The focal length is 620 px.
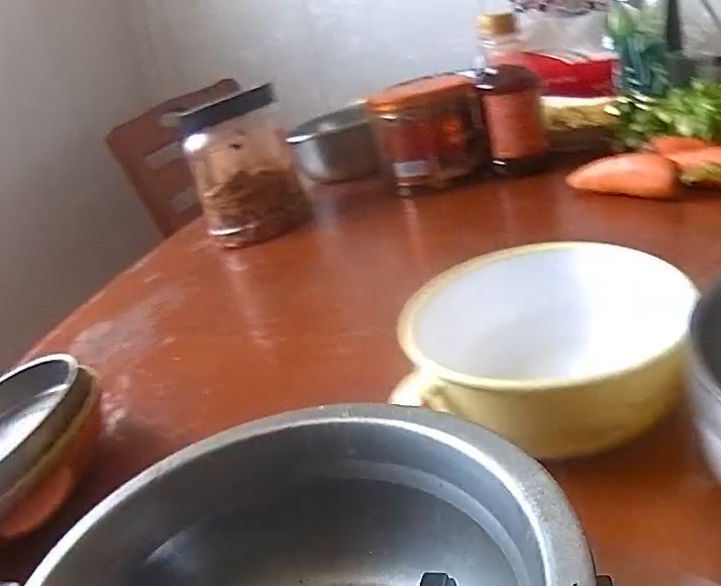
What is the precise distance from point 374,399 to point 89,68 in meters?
1.41

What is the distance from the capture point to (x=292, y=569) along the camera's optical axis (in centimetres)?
16.6

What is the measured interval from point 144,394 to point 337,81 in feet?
3.79

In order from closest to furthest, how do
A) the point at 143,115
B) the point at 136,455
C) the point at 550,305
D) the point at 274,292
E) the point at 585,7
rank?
the point at 550,305, the point at 136,455, the point at 274,292, the point at 585,7, the point at 143,115

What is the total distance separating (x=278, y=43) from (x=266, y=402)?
4.176 feet

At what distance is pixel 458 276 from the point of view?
27.3cm

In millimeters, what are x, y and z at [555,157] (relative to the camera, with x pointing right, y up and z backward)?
(179, 136, -572)

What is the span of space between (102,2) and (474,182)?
4.270 ft

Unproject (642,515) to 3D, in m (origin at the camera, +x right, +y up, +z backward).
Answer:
(0.091, -0.072, -0.179)

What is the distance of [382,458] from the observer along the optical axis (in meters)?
0.16

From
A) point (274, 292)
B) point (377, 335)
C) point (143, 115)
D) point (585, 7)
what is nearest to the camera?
point (377, 335)

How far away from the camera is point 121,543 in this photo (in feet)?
0.53

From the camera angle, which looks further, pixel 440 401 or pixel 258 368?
pixel 258 368

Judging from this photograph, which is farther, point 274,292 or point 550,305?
point 274,292

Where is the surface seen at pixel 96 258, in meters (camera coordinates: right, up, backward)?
(-0.631, 0.109, -1.396)

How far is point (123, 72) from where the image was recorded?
1.47 metres

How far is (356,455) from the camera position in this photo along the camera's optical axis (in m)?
0.17

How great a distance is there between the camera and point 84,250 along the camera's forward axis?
1365 millimetres

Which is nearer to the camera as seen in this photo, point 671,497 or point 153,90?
point 671,497

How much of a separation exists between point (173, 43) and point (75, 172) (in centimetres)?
41.6

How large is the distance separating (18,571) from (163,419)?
11.8 centimetres

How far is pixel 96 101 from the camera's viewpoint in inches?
54.72

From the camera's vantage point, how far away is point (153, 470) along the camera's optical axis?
17.3 centimetres
